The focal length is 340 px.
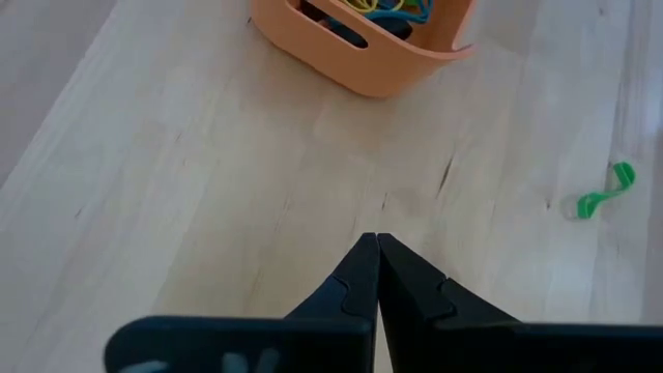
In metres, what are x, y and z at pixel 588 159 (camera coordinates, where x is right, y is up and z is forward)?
(0.206, 0.025, 0.269)

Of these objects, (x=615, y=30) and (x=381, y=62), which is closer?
(x=381, y=62)

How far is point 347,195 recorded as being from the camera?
0.215m

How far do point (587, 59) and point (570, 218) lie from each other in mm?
145

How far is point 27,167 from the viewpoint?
0.579 feet

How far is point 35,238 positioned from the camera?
172mm

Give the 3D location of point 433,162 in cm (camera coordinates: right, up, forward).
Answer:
(6.9, 2.0, 23.5)

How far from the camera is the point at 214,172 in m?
0.199

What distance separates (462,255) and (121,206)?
21.1cm

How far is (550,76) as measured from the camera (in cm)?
27.5

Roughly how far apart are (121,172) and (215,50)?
0.309 ft

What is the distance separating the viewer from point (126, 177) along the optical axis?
0.613 ft

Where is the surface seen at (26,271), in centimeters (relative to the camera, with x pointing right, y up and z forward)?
(-15.6, -4.1, 16.8)

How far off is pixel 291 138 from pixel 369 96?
0.206 ft

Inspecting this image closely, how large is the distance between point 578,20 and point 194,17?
320mm

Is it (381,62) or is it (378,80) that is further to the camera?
(378,80)

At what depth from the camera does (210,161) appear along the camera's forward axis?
19.9cm

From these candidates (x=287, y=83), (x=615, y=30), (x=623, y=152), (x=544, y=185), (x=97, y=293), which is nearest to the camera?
(x=97, y=293)

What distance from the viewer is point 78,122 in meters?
0.186

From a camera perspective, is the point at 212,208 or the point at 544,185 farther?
the point at 544,185

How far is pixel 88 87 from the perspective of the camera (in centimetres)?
19.0

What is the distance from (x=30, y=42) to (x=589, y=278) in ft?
1.300

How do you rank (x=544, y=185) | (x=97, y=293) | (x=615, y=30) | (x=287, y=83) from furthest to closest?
(x=615, y=30) → (x=544, y=185) → (x=287, y=83) → (x=97, y=293)
